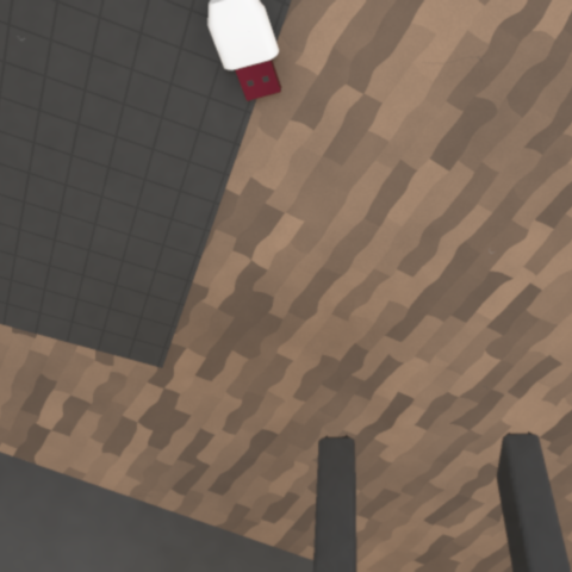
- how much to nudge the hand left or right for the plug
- 46 mm left
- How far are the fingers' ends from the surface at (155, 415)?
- 246 mm
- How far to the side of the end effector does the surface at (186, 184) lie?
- 73 mm left
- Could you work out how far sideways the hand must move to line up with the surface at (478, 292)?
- 39 mm right
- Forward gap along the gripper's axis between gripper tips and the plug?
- 148 mm
